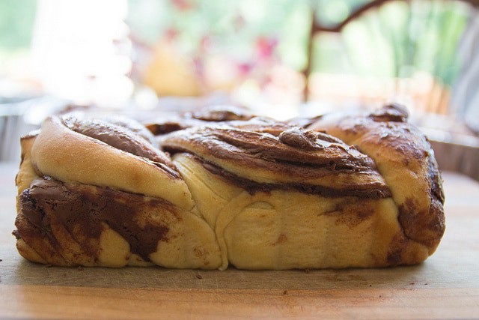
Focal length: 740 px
> The baked bread loaf length?
(a) 22 centimetres (b) 46 centimetres (c) 32 centimetres
(a) 22 centimetres
